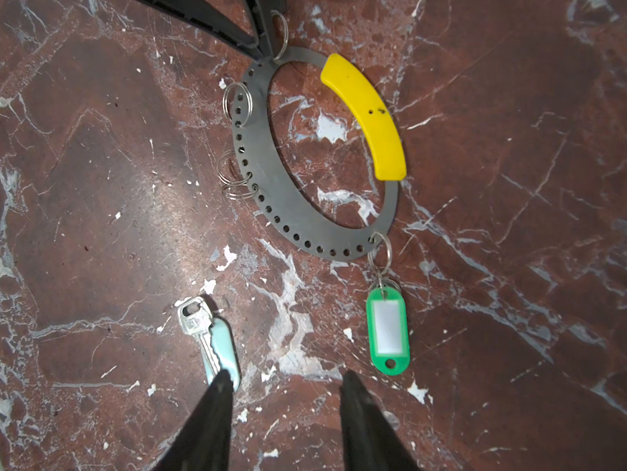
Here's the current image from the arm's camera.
<question>Of the green tag at (389, 344) or the silver key at (193, 310), which one would someone be wrong to call the one on the left in this photo?</question>
<answer>the green tag</answer>
<question>Suppose a straight sweep across the picture passes the yellow segment and then the silver key at (193, 310). Does it end on the right or left side?</question>
<answer>left</answer>
